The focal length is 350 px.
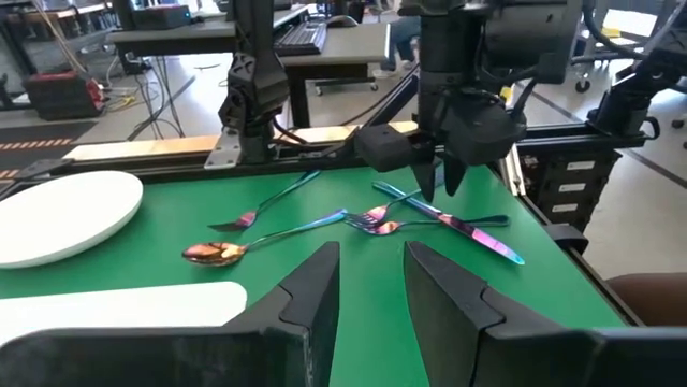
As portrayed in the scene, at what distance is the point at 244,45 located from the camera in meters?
0.457

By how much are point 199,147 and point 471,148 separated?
49.9cm

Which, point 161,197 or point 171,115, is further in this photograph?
point 171,115

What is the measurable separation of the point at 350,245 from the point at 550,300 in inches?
8.31

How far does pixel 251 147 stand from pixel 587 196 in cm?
59.8

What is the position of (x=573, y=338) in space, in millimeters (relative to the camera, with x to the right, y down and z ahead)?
(27, 17, 42)

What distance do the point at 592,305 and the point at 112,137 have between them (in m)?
3.437

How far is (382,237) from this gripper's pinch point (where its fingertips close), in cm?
31.6

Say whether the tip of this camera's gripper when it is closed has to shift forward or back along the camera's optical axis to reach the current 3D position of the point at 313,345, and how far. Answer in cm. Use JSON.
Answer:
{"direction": "back", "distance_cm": 5.1}

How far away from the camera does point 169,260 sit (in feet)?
1.318

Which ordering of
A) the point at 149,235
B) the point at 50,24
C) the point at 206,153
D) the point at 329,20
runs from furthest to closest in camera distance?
the point at 50,24
the point at 329,20
the point at 206,153
the point at 149,235

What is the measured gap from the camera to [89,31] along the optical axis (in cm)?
385.6

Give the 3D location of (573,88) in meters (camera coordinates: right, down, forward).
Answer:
(2.116, -1.010, 3.206)

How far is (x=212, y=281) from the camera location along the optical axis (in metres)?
0.372

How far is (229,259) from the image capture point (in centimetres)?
38.1

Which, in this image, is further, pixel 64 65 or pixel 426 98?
pixel 64 65

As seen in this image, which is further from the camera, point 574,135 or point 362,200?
point 574,135

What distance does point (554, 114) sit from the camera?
2719 millimetres

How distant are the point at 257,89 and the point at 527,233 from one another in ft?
1.275

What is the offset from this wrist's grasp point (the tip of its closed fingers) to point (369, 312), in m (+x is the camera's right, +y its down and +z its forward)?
(0.012, 0.091, 0.222)

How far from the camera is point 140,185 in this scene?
493mm

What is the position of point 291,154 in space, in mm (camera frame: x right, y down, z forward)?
(-94, -73, 592)

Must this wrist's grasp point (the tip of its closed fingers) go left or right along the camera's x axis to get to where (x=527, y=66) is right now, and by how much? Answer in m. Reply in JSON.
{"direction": "right", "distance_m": 0.143}

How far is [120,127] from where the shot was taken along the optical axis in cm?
305.5

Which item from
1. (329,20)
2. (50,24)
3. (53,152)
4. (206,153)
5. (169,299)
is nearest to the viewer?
(169,299)

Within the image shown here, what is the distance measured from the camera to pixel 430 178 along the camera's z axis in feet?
1.281

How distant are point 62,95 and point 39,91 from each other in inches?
7.48
